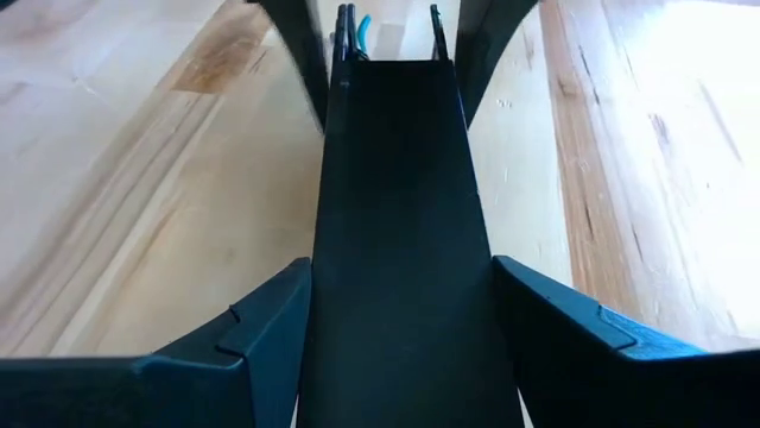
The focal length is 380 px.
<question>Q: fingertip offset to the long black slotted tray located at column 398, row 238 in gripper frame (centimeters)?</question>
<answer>left by 0.5, up by 1.4, back by 0.3</answer>
